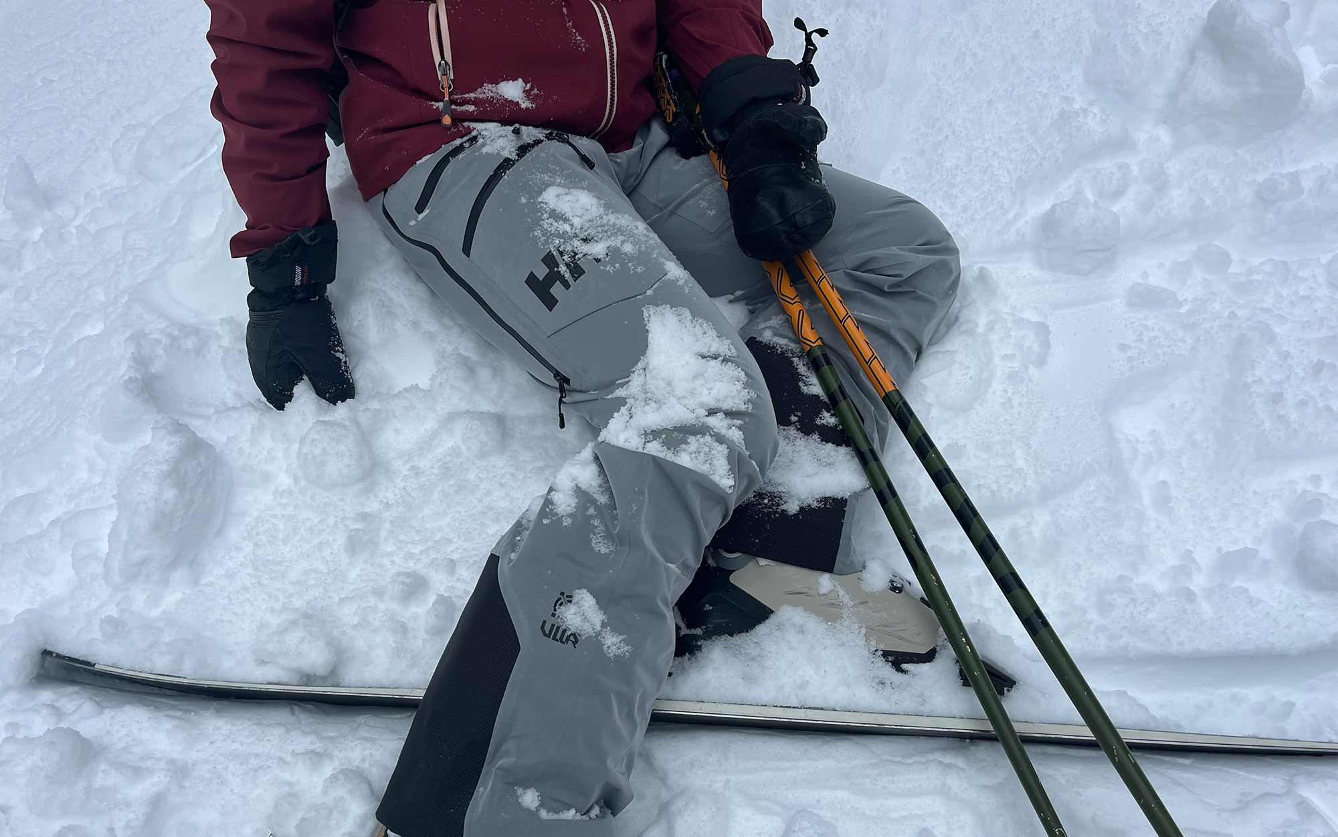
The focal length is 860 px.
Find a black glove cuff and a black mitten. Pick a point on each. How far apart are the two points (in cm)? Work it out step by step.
Black glove cuff: pixel (745, 89), depth: about 98.6 cm
Black mitten: pixel (769, 154), depth: about 96.0 cm
Gap in the image plane: about 8.5 cm
Depth gap = 98.6 - 96.0 = 2.6 cm
Distance = sqrt(gap in the image plane^2 + depth gap^2) = sqrt(8.5^2 + 2.6^2) = 8.9 cm
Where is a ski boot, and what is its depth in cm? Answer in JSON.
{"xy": [813, 592], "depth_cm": 84.9}
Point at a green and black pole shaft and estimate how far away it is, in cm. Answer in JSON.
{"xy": [957, 501], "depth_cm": 83.7}
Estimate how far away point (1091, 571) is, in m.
0.92
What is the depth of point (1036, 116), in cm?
119.6
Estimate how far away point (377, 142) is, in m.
0.90
